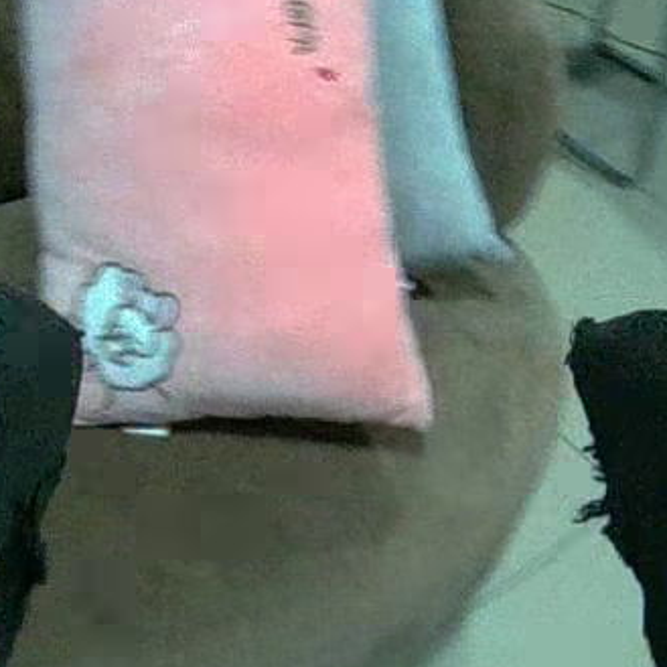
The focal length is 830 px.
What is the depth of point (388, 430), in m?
0.61
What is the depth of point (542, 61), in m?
0.72
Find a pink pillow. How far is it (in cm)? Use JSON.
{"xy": [226, 167], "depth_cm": 53.3}
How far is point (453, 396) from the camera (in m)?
0.65
